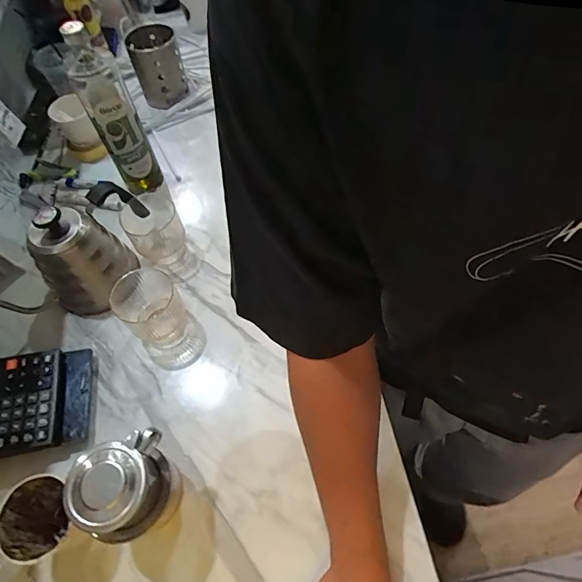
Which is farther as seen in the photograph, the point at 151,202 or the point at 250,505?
the point at 151,202

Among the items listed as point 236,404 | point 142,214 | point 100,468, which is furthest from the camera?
point 142,214

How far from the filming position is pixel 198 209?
28.80 inches

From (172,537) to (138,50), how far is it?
81.8cm

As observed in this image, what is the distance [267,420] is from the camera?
0.538m

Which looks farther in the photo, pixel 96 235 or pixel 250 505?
pixel 96 235

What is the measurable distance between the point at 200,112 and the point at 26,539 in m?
0.788

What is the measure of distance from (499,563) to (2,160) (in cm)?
156.3

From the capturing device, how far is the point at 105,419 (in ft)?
1.790

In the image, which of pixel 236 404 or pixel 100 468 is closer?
pixel 100 468

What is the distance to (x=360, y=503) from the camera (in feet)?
1.237

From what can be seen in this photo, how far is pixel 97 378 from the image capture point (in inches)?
22.28

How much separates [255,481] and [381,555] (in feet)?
0.553

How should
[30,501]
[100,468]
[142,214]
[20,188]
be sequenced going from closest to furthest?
[100,468]
[30,501]
[142,214]
[20,188]

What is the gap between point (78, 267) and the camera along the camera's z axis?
562 millimetres

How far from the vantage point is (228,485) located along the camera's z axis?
0.494 m

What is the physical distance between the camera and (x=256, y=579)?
0.448 m

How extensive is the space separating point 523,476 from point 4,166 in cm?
105.0

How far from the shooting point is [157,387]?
1.847 ft

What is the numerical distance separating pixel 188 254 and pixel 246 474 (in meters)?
0.359

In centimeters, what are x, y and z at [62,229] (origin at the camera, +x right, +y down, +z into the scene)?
(-30.5, -8.2, 54.1)

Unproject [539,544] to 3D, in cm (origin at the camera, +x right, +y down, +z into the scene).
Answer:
(70.6, 71.9, 115.0)

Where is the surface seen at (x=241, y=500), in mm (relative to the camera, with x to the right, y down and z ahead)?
(-59, 251, 486)
